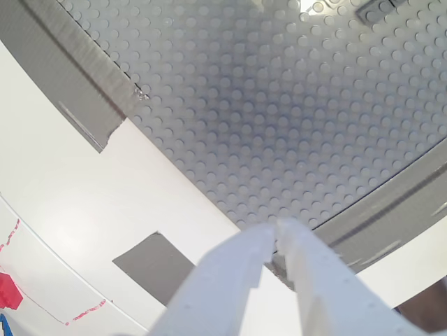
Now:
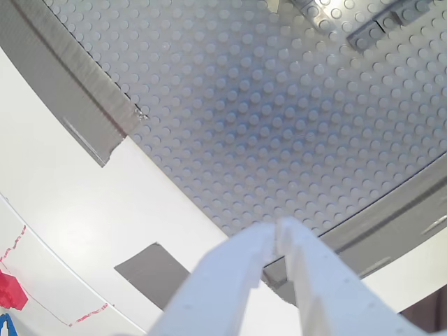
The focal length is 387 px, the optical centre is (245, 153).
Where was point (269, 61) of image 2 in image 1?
[276, 35]
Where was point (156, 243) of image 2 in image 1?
[157, 232]
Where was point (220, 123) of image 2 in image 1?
[225, 101]
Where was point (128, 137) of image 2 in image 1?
[128, 119]
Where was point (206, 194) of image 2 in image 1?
[210, 177]
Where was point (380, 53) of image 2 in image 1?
[389, 28]
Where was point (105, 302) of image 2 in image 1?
[103, 298]
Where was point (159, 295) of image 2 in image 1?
[161, 289]
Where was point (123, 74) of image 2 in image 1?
[123, 52]
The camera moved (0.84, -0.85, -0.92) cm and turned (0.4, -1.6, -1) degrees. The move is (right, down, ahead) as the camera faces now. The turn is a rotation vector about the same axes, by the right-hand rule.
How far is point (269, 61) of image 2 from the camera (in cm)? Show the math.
Same point in image 1: (276, 35)
Lens distortion: too large to triangulate
Depth ≈ 17.3 cm
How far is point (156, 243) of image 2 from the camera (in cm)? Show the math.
Same point in image 1: (157, 232)
Lens distortion: too large to triangulate
Depth ≈ 23.4 cm
